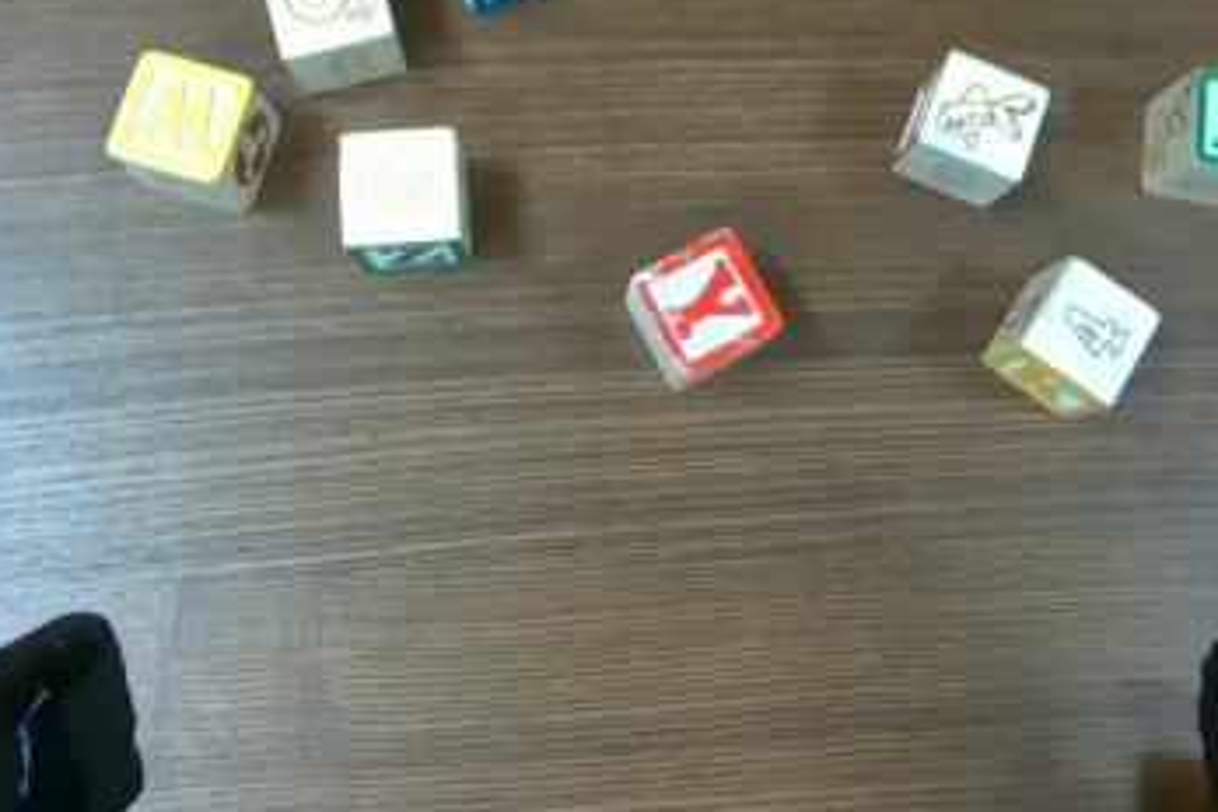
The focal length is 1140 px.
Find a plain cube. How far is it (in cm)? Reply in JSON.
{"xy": [978, 113], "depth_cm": 31.0}
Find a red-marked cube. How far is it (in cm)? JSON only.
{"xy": [698, 299], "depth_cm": 29.1}
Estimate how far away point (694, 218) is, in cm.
32.8
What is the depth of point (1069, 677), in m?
0.308
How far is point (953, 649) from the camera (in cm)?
30.7
